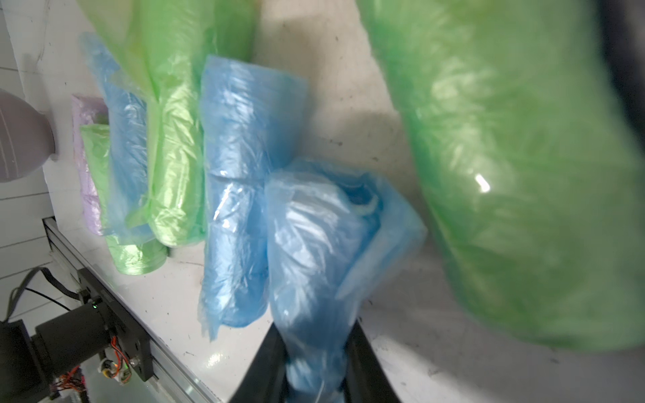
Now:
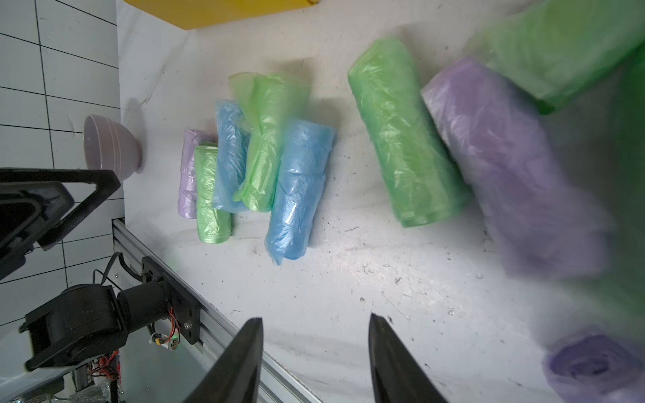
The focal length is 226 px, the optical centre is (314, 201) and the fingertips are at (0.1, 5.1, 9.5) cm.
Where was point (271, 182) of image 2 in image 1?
[195, 193]
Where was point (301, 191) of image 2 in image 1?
[237, 213]
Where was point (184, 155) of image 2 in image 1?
[75, 140]
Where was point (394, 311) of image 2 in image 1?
out of view
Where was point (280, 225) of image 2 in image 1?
[212, 272]
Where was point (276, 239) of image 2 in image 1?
[208, 296]
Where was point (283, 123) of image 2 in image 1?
[194, 73]
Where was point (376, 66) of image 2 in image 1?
out of view
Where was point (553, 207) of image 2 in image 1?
out of view
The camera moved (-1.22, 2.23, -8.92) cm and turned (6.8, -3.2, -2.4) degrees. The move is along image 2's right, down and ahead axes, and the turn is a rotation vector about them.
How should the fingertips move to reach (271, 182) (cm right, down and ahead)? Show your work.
Match in image 1: (195, 193)
Lens distortion: small
Without the rotation = (195, 193) rotated by (-6.8, 3.2, 2.4) degrees = (210, 215)
Disparity in x = 210 - 271 = -61 px
Pixels from centre = 210 - 314 = -104 px
Depth = (focal length * move right - pixels from centre * move ahead) / disparity = (226 * (-1.22) - (-104) * (-8.92)) / (-61) = (-275.72 - 927.68) / (-61) = -1203.4 / (-61) = 19.7 cm
Right of the camera: about -3.7 cm
Down from the camera: about -1.5 cm
From the fingertips = (right, down, depth) - fingertips = (-3.7, -1.5, 19.7) - (0.1, 5.1, 9.5) = (-3.8, -6.6, 10.2) cm
Between the fingers? no
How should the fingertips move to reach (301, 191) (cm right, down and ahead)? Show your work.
Match in image 1: (237, 213)
Lens distortion: small
Without the rotation = (237, 213) rotated by (-6.8, 3.2, 2.4) degrees = (249, 237)
Disparity in x = 249 - 301 = -52 px
Pixels from centre = 249 - 314 = -65 px
Depth = (focal length * move right - pixels from centre * move ahead) / disparity = (226 * (-1.22) - (-65) * (-8.92)) / (-52) = (-275.72 - 579.8) / (-52) = -855.52 / (-52) = 16.5 cm
Right of the camera = (x - centre x) * depth / focal length = (301 - 314) * 16.5 / 226 = -0.9 cm
Down from the camera = (y - centre y) * depth / focal length = (191 - 201) * 16.5 / 226 = -0.7 cm
From the fingertips = (right, down, depth) - fingertips = (-0.9, -0.7, 16.5) - (0.1, 5.1, 9.5) = (-1.0, -5.8, 7.0) cm
Between the fingers? no
